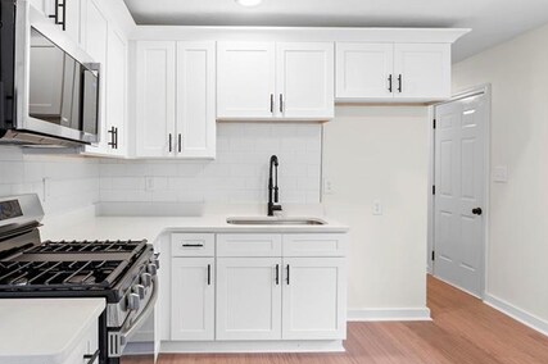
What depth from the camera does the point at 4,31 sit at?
43.9 inches

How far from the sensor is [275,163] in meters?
3.47

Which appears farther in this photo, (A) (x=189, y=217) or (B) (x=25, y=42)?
(A) (x=189, y=217)

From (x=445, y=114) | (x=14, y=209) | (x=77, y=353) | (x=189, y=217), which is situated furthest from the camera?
(x=445, y=114)

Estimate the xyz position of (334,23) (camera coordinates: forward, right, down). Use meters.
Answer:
(3.43, 0.47, -1.28)

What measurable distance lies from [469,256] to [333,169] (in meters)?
1.93

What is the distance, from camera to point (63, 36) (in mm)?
1431

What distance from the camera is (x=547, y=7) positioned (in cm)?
325

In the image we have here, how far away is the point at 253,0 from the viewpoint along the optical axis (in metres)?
2.85

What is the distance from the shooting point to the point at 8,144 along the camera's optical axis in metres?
1.52

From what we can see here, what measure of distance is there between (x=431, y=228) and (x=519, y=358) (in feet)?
7.23

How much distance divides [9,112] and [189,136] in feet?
6.72

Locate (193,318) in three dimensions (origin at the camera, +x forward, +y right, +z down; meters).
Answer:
(2.86, -0.56, 0.93)

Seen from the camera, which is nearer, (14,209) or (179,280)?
(14,209)

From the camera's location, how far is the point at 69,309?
118 centimetres

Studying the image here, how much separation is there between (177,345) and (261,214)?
121cm

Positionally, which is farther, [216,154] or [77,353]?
[216,154]

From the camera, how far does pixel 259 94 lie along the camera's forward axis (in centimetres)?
322

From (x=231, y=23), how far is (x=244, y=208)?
5.00ft

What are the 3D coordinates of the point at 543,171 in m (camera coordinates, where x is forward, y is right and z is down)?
(3.68, 2.16, -0.09)

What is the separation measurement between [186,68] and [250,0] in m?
0.69

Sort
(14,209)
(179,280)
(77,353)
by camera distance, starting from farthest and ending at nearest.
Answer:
(179,280)
(14,209)
(77,353)

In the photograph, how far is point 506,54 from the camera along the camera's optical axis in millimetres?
4088
